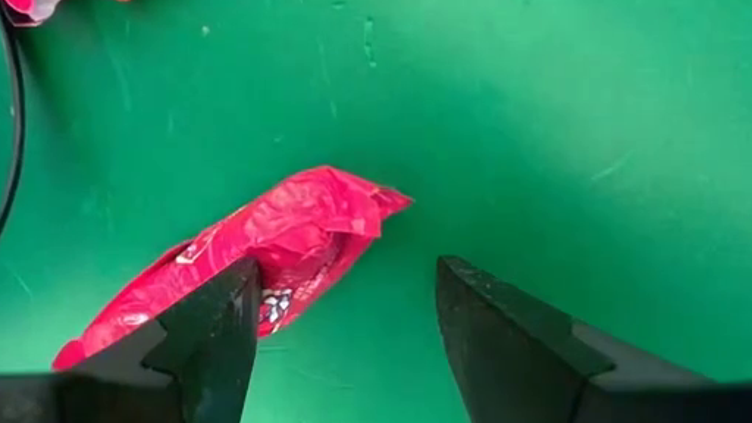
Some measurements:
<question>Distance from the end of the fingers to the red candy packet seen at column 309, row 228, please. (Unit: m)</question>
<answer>about 0.018m</answer>
